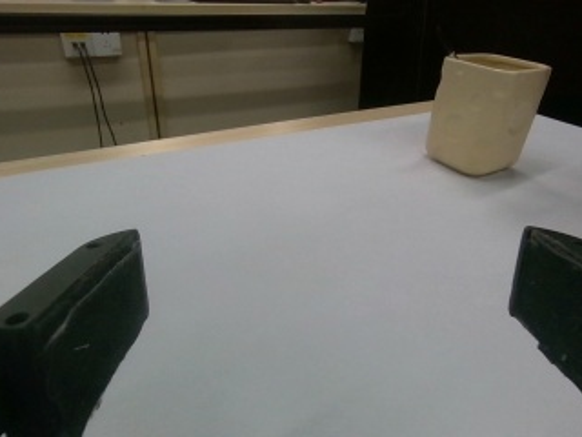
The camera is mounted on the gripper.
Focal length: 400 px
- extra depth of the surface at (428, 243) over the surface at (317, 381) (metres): 0.11
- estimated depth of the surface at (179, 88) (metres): 1.47
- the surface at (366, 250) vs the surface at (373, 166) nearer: surface at (366, 250)
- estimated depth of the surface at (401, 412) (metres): 0.19
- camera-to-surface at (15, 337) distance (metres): 0.06
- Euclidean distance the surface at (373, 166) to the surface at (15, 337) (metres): 0.39
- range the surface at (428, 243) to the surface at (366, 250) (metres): 0.05
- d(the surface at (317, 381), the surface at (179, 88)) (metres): 1.46
